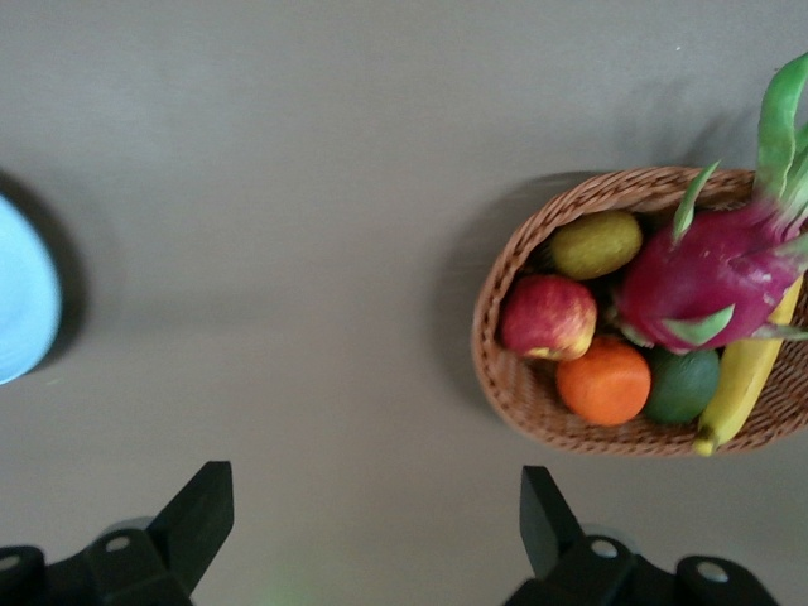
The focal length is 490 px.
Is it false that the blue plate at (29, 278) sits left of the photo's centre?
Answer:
No
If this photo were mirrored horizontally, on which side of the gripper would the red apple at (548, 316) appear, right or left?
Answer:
Left
